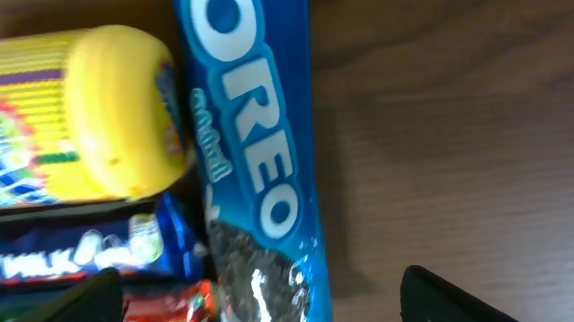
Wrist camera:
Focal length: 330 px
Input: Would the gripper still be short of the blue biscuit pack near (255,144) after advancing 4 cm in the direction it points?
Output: No.
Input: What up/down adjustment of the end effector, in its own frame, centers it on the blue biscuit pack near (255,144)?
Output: Up by 3.7 cm.
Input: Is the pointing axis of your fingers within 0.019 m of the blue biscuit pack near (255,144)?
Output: No.
